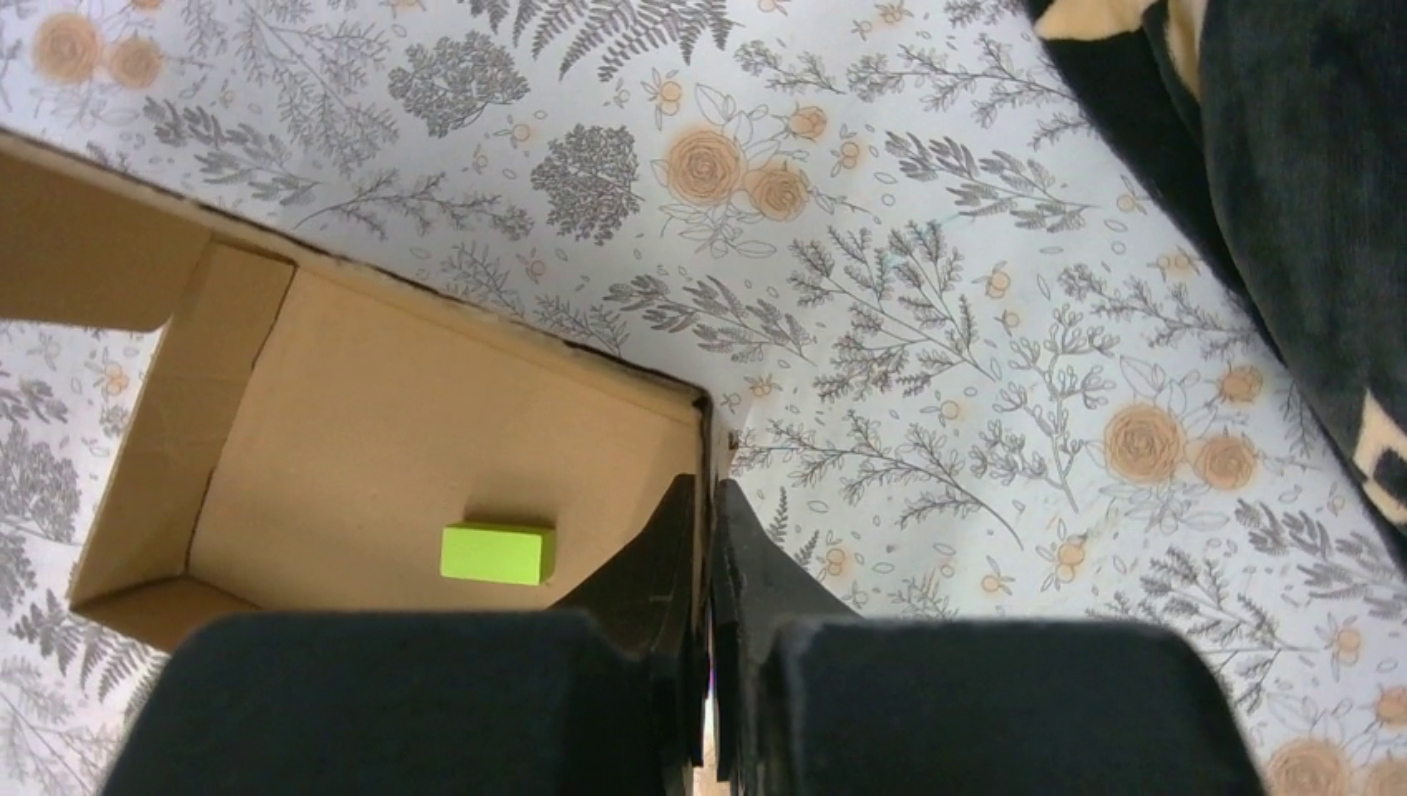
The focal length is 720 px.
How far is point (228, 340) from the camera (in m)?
0.356
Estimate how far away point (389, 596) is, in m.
0.374
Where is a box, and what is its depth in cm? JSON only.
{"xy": [359, 415], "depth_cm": 37.4}
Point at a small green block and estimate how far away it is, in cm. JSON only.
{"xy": [495, 554], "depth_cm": 35.0}
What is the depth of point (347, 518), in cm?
37.5
